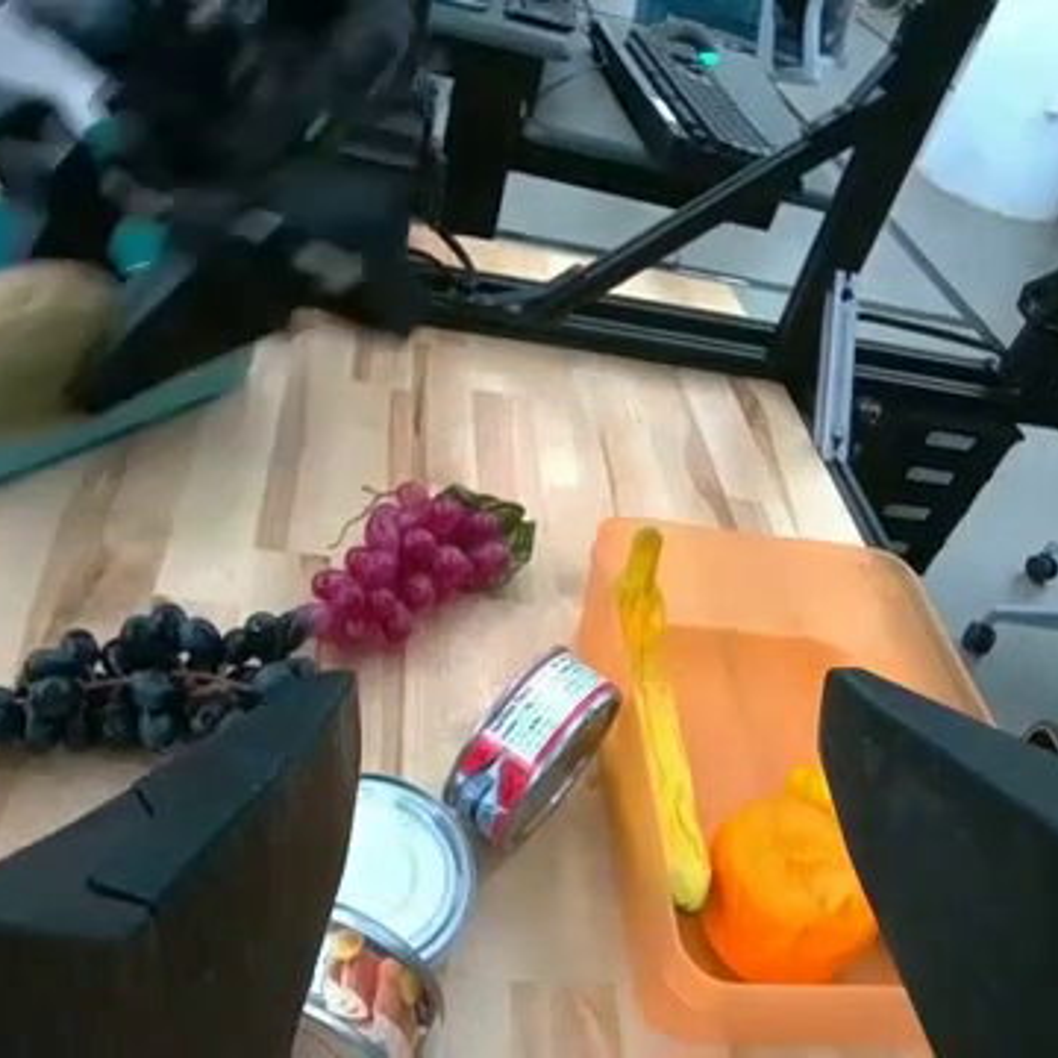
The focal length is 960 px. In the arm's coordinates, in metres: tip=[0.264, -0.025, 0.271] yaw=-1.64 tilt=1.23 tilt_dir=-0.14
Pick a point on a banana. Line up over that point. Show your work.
Banana: pixel (642, 606)
Going straight down, the gripper lands: below the picture
Offset right in the picture ≈ 0.099 m
Offset up in the picture ≈ 0.260 m
Picture right, in the arm's axes = (cos(yaw), sin(yaw)) = (cos(-1.64), sin(-1.64)) = (-0.069, -0.998)
Picture up, in the arm's axes = (-sin(yaw), cos(yaw)) = (0.998, -0.069)
Move = offset right × picture right + offset up × picture up = 0.099 × (-0.069, -0.998) + 0.260 × (0.998, -0.069) = (0.253, -0.117) m
New position = tip + move = (0.264, -0.025) + (0.253, -0.117) = (0.517, -0.142) m
Length of the move = √(0.253² + (-0.117)²) = 0.279 m
Lined up before the move (within 0.02 m)? 0.279 ≥ 0.02, so no
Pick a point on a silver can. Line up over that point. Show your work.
Silver can: pixel (533, 747)
Going straight down, the gripper lands: below the picture
Offset right in the picture ≈ 0.044 m
Offset up in the picture ≈ 0.164 m
Picture right, in the arm's axes = (cos(yaw), sin(yaw)) = (cos(-1.64), sin(-1.64)) = (-0.069, -0.998)
Picture up, in the arm's axes = (-sin(yaw), cos(yaw)) = (0.998, -0.069)
Move = offset right × picture right + offset up × picture up = 0.044 × (-0.069, -0.998) + 0.164 × (0.998, -0.069) = (0.161, -0.055) m
New position = tip + move = (0.264, -0.025) + (0.161, -0.055) = (0.425, -0.080) m
Length of the move = √(0.161² + (-0.055)²) = 0.170 m
Lined up before the move (within 0.02 m)? 0.170 ≥ 0.02, so no
